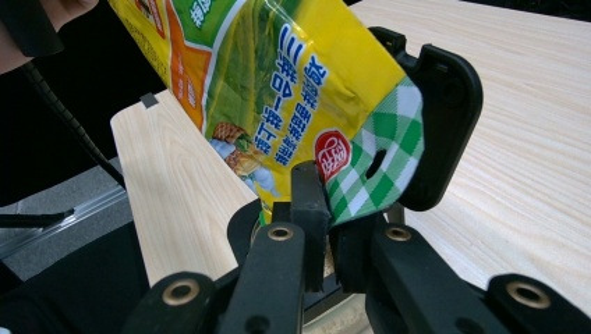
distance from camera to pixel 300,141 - 3.9 in
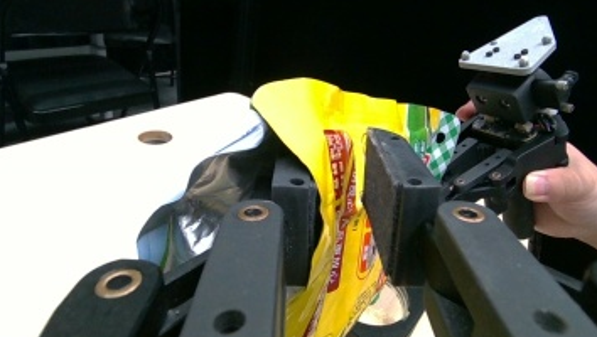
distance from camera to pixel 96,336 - 2.0 in
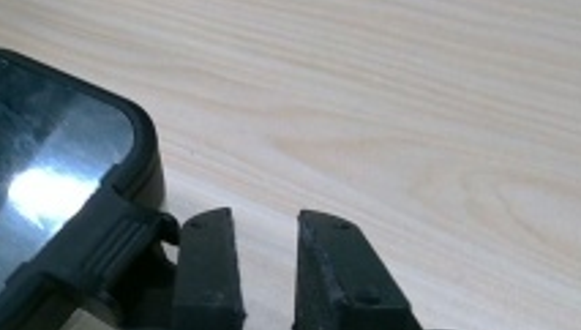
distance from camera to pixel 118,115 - 5.6 in
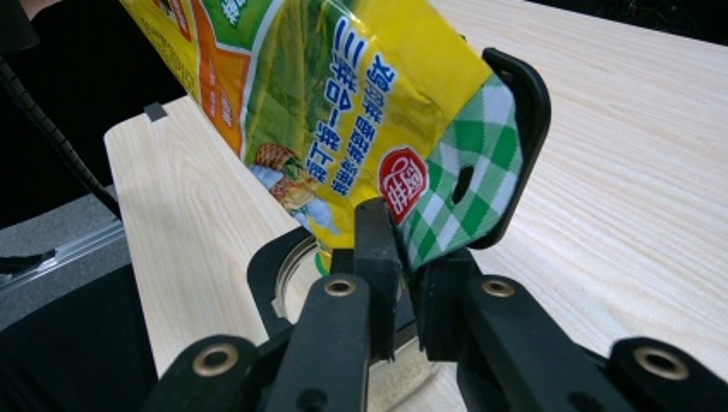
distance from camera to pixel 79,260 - 44.6 in
